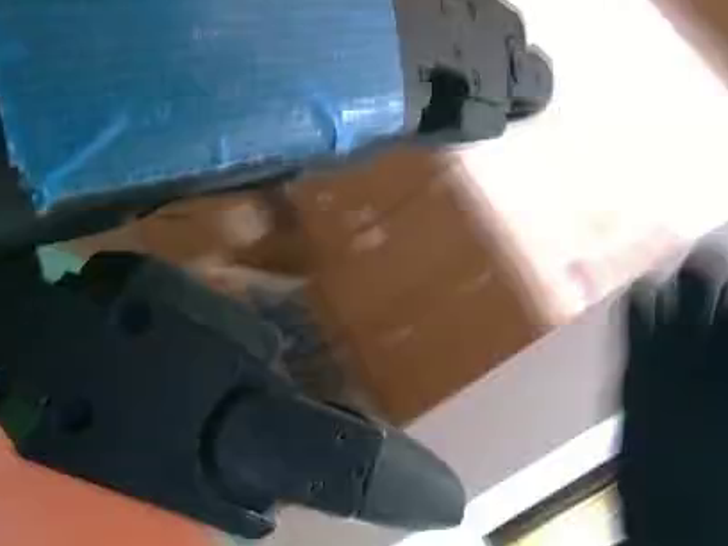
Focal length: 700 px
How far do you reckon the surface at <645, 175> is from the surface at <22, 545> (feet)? Measured in 3D, the distance from the surface at <645, 175> to the surface at <22, 545> is 5.2 ft.
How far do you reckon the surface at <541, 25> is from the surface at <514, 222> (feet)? Measured in 3D, the distance from the surface at <541, 25> to the surface at <514, 222> is 1.7 ft.
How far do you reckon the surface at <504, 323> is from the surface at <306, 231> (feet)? Measured in 3D, the distance from the surface at <504, 323> to the surface at <306, 231> is 1.9 ft.
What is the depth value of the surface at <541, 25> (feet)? The estimated depth of the surface at <541, 25> from the camera is 5.9 ft.
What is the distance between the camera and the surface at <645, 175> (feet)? Looking through the camera, the surface at <645, 175> is about 5.3 ft away.
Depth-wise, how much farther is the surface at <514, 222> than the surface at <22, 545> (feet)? Measured from the camera, the surface at <514, 222> sits behind the surface at <22, 545> by 4.7 ft.
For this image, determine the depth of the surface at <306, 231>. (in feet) The depth at the surface at <306, 231> is 6.0 ft.
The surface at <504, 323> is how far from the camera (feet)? Relative to the camera, the surface at <504, 323> sits at a depth of 5.3 ft.
